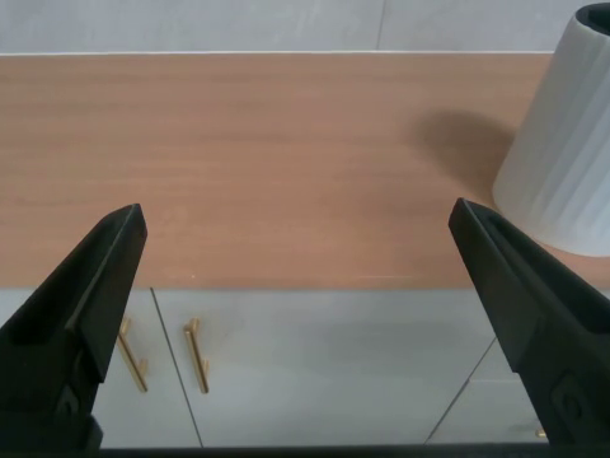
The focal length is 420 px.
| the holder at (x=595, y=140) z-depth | 0.355m |
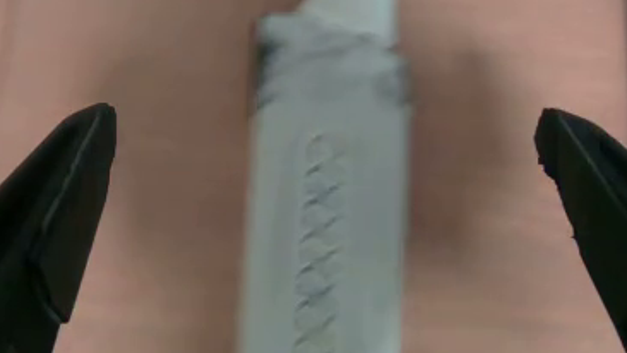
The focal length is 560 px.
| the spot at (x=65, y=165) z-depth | 0.098m |
